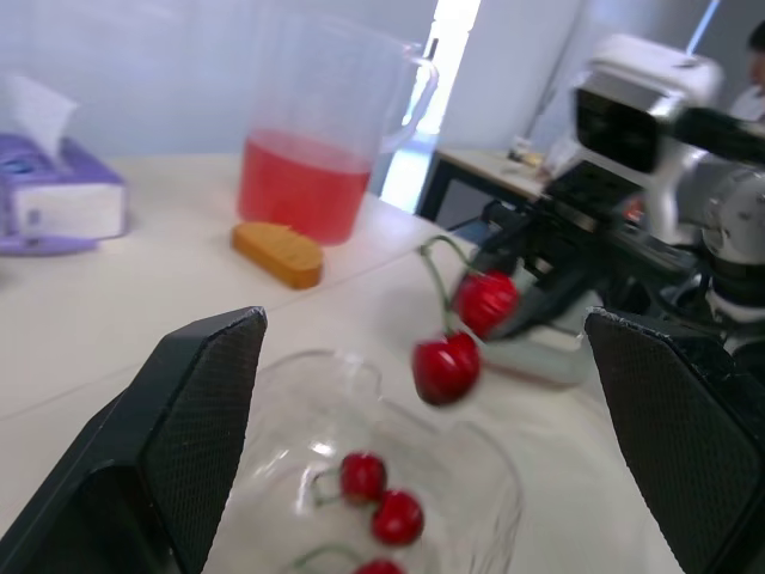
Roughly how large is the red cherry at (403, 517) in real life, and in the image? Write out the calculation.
True span: about 2.9 cm
Opposite edges: (372, 517), (423, 517)
Span in pixels = 423 - 372 = 51 px
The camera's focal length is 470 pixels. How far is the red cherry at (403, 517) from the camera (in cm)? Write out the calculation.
Distance = focal length * true span / span in pixels = 470 * 2.9 / 51 = 26.7 cm
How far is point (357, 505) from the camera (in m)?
0.281
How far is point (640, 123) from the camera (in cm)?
18.7
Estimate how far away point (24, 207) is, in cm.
39.6
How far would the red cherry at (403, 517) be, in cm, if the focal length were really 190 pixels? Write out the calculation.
Distance = focal length * true span / span in pixels = 190 * 2.9 / 51 = 10.8 cm
